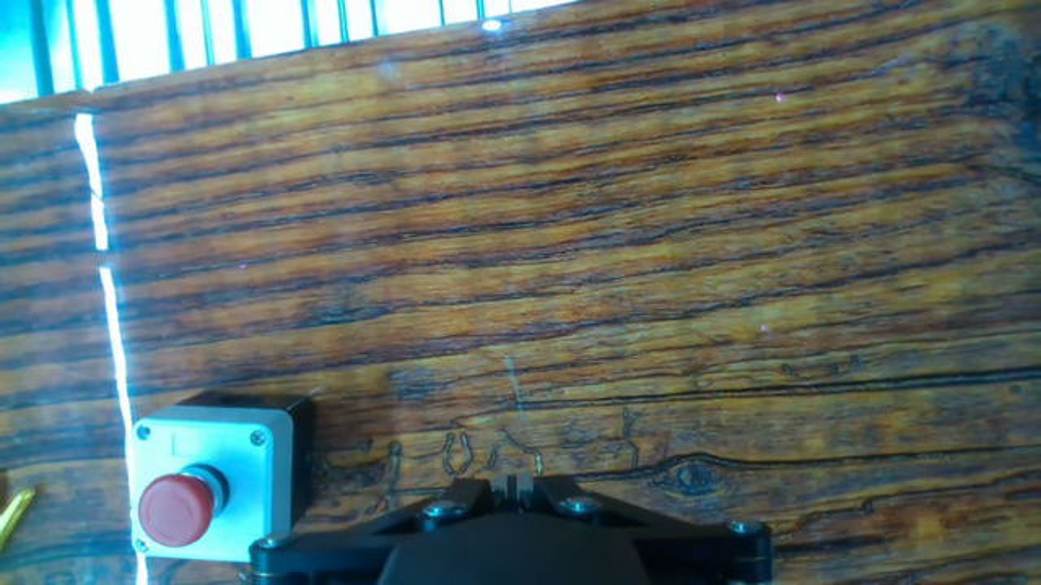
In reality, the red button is 3.2 cm wide.
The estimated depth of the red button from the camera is 33.9 cm.
